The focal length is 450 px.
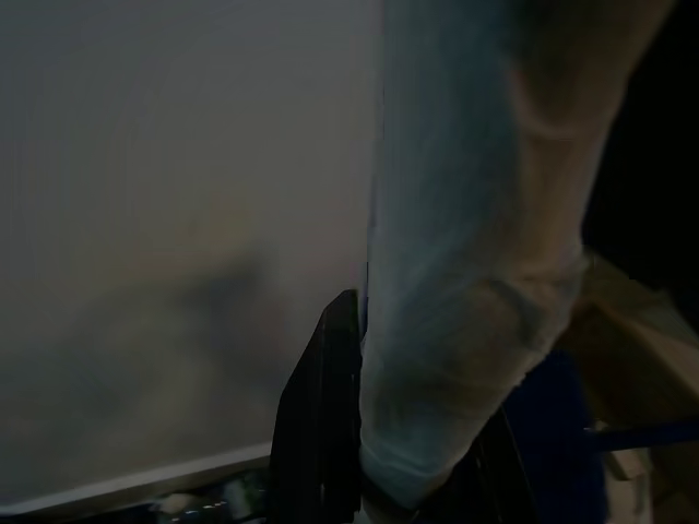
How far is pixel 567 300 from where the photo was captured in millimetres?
57

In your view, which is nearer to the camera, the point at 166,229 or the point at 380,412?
the point at 380,412

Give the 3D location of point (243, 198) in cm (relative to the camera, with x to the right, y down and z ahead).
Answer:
(-8.3, -4.8, 33.5)

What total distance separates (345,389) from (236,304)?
362 mm

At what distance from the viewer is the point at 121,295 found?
14.35 inches

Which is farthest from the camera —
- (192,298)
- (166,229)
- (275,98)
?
(192,298)

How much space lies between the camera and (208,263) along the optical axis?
14.58 inches

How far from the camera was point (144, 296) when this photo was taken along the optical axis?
1.224 feet

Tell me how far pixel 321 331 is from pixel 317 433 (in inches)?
0.78

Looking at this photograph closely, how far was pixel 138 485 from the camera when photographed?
61.0cm

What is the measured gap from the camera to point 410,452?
0.198 feet

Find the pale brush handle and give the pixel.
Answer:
[470,274]

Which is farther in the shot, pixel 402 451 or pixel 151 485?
pixel 151 485

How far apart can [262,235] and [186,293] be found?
8.8cm

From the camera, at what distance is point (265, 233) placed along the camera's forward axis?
366 mm

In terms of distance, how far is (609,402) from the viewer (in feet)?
2.826

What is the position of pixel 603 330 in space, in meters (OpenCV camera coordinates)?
(0.477, 0.130, 0.850)
